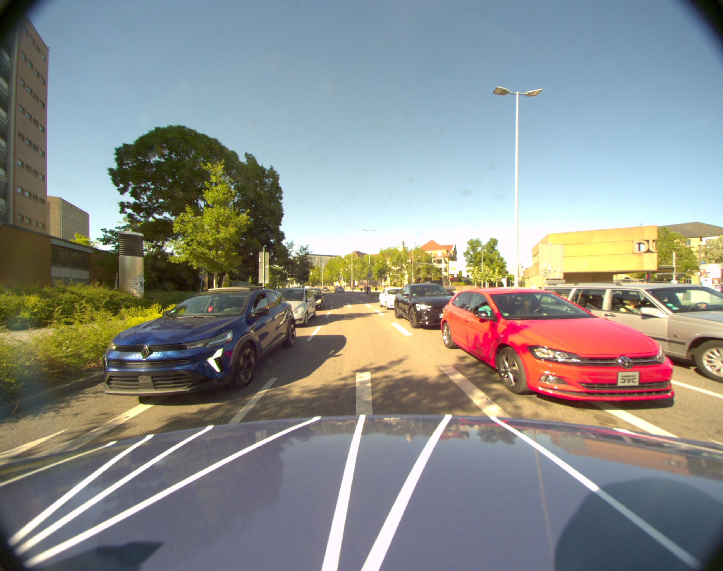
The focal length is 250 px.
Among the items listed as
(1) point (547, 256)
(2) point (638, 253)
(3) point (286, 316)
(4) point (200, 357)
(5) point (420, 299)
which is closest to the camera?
(4) point (200, 357)

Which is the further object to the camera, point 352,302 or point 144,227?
point 144,227

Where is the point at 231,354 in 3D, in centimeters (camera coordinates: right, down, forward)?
(-188, 94, 363)

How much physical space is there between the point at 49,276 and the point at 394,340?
24.7 metres

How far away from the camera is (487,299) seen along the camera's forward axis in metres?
4.72

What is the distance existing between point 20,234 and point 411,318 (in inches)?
921

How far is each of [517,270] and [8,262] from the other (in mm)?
28505

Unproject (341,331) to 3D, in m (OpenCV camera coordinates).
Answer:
(-0.80, 1.64, 9.55)

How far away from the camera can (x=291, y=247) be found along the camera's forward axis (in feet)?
71.2

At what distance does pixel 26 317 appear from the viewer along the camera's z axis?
342 inches

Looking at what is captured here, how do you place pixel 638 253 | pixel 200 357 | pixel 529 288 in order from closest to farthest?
pixel 200 357
pixel 638 253
pixel 529 288

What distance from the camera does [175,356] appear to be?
3.19 m

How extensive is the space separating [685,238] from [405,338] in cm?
11971

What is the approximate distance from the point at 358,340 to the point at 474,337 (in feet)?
13.6

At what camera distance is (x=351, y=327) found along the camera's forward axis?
10502 millimetres

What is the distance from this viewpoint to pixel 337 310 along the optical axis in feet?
59.6

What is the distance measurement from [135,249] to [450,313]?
15.7 m

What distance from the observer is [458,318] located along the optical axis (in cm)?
539

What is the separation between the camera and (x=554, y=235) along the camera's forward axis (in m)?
30.1

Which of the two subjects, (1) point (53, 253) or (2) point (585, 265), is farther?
(2) point (585, 265)

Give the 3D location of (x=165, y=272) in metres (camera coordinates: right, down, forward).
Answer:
(-26.20, -2.07, 33.68)

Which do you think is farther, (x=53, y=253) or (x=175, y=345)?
(x=53, y=253)

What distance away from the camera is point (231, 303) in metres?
4.84
